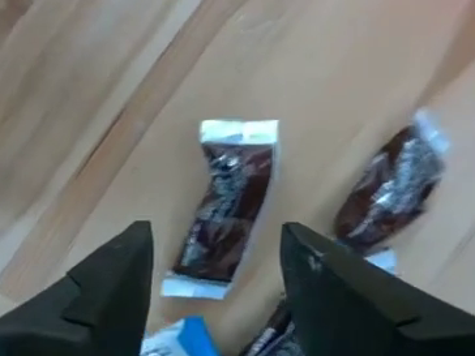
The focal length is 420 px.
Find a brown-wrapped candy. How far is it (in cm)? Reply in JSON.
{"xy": [398, 180], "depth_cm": 17.9}
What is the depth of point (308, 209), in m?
0.18
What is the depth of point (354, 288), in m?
0.07
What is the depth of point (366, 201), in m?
0.18
